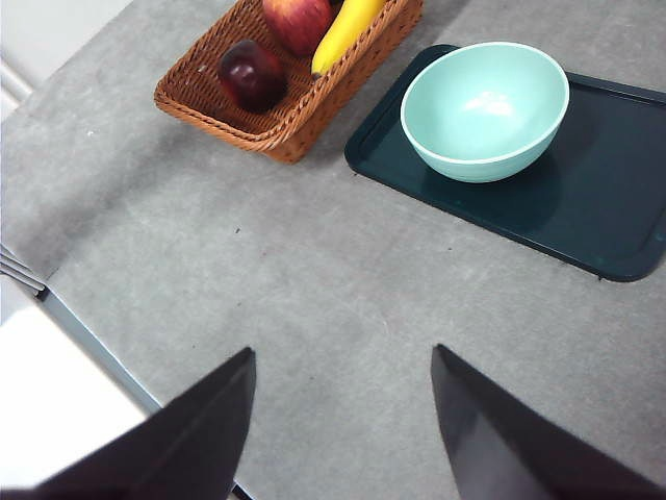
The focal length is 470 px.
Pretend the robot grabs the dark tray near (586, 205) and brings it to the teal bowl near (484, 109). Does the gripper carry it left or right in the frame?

Left.

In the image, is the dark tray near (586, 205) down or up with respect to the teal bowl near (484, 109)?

Down.

